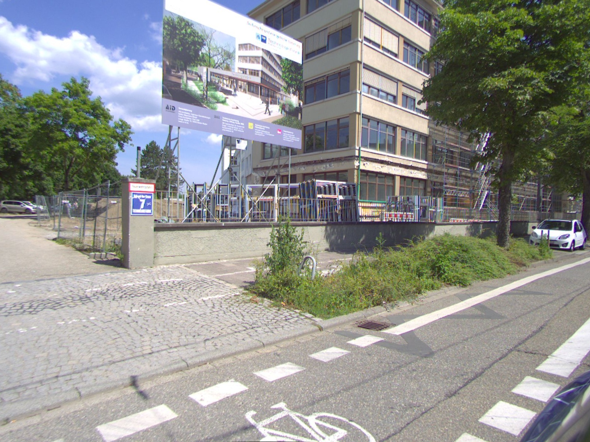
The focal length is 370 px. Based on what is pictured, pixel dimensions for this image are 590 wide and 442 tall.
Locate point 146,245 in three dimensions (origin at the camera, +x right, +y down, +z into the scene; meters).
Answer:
(-3.39, 0.53, 8.15)

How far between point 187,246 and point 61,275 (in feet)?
9.29

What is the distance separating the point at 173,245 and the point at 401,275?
5.23 meters

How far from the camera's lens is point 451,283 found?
829 cm

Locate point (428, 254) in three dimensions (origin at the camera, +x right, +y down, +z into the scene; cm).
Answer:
(331, 80, 935)

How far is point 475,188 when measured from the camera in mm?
39500

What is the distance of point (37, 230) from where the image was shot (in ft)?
66.1

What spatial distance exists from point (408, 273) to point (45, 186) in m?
62.3

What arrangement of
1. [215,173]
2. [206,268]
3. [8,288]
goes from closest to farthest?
1. [8,288]
2. [206,268]
3. [215,173]

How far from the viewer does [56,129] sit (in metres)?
28.9

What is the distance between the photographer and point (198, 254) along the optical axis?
9.22 meters

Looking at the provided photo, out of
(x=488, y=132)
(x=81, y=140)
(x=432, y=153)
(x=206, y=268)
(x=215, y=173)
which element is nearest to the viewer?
(x=206, y=268)

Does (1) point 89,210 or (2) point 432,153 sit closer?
(1) point 89,210

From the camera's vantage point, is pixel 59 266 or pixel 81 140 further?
pixel 81 140

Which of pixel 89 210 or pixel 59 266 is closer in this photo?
pixel 59 266

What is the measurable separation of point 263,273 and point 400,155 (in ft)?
89.9

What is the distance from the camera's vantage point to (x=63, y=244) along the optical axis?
12.9 meters

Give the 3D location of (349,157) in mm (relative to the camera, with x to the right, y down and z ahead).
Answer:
(4242, -4787, 28930)

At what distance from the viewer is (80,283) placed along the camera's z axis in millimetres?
6479

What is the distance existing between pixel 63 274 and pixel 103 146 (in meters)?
24.8

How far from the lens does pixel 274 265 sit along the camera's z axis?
22.2ft

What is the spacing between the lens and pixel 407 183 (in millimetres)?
34054

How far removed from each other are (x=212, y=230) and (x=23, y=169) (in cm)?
4047
